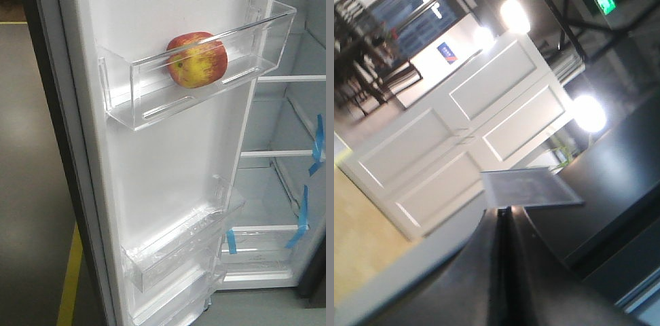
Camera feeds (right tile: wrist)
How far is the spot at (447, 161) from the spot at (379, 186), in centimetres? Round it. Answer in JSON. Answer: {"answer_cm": 64}
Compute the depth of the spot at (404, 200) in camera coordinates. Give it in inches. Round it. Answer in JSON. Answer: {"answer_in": 123}
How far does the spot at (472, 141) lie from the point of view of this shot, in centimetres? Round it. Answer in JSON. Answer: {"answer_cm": 245}
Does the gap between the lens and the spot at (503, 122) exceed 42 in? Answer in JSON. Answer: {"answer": true}
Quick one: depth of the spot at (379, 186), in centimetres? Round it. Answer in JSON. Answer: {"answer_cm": 307}
